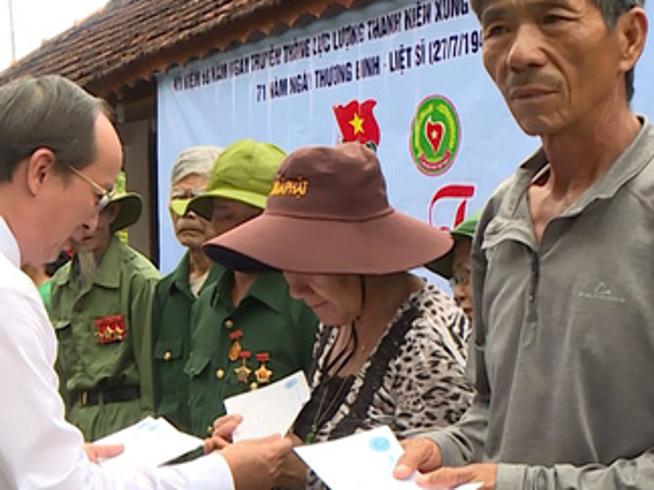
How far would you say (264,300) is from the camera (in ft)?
9.19

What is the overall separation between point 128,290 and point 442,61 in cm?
194

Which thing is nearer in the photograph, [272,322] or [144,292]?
[272,322]

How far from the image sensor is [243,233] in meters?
2.22

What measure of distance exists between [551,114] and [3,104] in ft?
3.54

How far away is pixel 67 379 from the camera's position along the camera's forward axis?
151 inches

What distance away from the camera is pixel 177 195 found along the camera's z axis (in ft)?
12.4

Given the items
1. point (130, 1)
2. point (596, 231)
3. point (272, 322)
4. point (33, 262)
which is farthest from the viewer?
point (130, 1)

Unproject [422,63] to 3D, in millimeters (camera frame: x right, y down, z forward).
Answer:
(465, -891, 4834)

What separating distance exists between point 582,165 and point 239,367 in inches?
59.6

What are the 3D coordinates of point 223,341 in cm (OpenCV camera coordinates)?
(-31, 28, 286)

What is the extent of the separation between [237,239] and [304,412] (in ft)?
1.38

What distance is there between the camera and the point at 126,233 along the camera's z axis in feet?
35.9

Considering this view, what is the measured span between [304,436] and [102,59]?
677 cm

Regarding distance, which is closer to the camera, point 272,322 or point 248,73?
point 272,322

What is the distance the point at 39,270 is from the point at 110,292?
4.55 ft

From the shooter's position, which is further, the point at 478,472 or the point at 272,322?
the point at 272,322

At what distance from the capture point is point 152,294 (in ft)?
11.8

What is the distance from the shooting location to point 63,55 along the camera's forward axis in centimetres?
1114

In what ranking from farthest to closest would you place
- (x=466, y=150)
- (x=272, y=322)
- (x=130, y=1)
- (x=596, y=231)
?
(x=130, y=1) > (x=466, y=150) > (x=272, y=322) > (x=596, y=231)

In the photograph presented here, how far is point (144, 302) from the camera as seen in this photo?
3664 millimetres

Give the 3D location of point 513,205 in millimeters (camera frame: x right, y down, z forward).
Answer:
(302, -64, 1607)

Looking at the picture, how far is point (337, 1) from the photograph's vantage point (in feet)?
17.0
